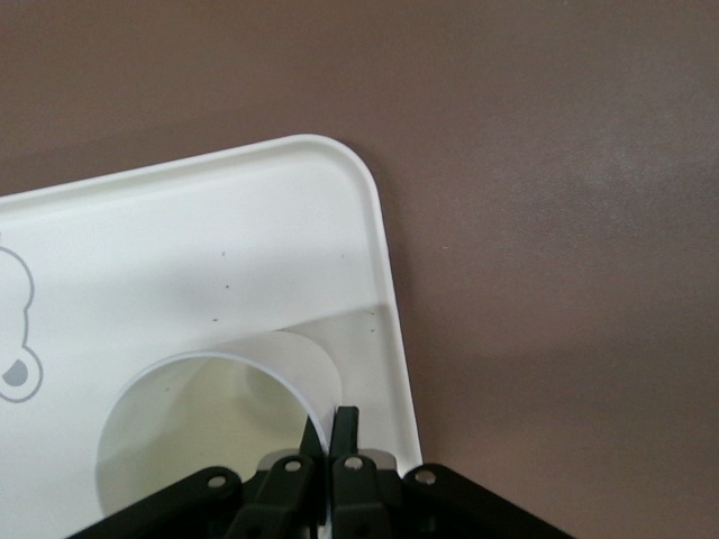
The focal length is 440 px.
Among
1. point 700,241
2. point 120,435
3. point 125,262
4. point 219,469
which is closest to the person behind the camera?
point 219,469

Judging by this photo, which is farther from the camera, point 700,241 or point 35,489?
point 35,489

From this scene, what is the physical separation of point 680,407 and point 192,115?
0.870ft

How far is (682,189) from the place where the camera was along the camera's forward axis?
0.189 m

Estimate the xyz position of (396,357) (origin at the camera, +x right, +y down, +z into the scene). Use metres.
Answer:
(0.016, 0.040, 0.202)

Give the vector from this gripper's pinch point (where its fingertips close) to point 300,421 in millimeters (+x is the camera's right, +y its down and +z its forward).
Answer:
(-20, 15, 52)

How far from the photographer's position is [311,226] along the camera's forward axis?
20.5 cm

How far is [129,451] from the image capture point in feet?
0.500

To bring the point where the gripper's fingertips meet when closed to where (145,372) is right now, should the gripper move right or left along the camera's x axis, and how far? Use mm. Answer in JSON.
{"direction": "left", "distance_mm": 60}

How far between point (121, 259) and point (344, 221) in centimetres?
11.5

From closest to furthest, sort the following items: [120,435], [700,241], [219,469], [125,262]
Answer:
[219,469] < [120,435] < [700,241] < [125,262]

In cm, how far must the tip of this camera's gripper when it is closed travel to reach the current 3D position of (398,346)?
5.2

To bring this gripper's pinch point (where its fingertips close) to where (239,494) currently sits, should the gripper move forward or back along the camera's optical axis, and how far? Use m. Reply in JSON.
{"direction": "back", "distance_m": 0.053}

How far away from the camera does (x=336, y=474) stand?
4.44 inches

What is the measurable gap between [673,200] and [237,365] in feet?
0.703

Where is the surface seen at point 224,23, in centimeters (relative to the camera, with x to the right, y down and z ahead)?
(-6.6, -11.9, 20.6)

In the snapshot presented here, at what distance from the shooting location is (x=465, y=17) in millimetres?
194

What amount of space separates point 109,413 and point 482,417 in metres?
0.155

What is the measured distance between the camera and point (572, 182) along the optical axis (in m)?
0.194

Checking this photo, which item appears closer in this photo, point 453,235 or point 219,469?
point 219,469

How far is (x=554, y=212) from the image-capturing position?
19.5 centimetres

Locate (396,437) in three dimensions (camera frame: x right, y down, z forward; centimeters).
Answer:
(1.6, 7.9, 20.7)

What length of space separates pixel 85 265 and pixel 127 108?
8.2cm

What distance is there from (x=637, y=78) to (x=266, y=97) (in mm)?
167

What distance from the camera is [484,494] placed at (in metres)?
0.102

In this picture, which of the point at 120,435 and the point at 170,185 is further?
the point at 170,185

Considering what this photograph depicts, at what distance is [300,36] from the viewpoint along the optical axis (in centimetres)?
20.3
